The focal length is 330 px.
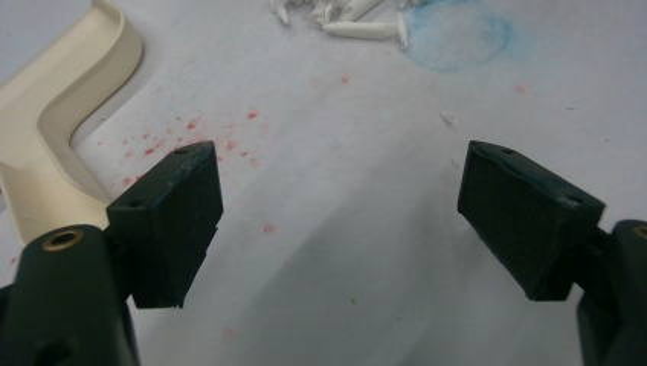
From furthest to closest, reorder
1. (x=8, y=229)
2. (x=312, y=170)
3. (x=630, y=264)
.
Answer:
1. (x=8, y=229)
2. (x=312, y=170)
3. (x=630, y=264)

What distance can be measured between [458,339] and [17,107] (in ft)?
0.904

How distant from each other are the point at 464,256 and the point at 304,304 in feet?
0.178

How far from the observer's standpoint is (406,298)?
104mm

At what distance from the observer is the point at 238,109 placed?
0.160 m

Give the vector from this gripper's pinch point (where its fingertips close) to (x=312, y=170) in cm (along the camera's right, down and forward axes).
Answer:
(-0.9, -0.1, 2.6)

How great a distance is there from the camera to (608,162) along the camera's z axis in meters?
0.107

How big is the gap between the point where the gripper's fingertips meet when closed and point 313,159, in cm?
3.0

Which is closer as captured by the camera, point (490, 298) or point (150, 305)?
point (150, 305)

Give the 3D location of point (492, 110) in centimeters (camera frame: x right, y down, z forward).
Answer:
(6.4, -2.8, 12.6)

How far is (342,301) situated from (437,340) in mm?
30

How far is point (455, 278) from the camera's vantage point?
0.337 ft

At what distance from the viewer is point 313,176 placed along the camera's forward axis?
0.434 feet

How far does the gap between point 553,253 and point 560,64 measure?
0.096m

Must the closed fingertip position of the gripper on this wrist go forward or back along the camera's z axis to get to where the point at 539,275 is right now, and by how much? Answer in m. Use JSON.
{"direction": "back", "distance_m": 0.037}

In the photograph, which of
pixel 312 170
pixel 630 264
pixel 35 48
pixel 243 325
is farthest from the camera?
pixel 35 48

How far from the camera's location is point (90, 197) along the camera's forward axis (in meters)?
0.140

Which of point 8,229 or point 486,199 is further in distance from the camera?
point 8,229

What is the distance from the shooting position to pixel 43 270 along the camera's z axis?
0.200 ft

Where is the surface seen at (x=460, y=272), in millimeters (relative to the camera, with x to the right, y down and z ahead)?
(43, 28, 103)

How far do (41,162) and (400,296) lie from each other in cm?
19.4

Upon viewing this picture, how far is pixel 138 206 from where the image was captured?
0.070 m

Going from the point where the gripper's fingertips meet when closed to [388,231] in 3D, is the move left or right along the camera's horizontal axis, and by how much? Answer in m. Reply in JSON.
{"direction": "right", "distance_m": 0.018}

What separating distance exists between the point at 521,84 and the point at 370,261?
9.0 cm

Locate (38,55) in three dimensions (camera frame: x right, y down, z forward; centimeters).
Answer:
(-19.9, -8.9, 23.0)

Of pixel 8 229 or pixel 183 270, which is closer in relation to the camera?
pixel 183 270

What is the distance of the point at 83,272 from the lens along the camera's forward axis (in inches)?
2.38
